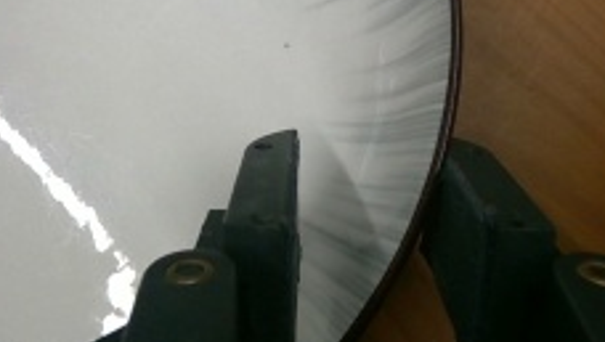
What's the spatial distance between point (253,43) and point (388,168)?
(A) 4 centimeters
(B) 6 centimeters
(A)
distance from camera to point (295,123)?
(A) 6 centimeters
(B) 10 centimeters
(B)
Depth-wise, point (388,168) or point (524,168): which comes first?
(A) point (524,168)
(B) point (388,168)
(B)
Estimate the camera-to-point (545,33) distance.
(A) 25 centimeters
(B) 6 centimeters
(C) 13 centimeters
(C)
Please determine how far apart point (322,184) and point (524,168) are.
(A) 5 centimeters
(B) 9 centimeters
(A)
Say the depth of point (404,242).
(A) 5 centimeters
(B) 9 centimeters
(B)
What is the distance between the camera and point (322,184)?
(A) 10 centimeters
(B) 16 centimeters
(A)
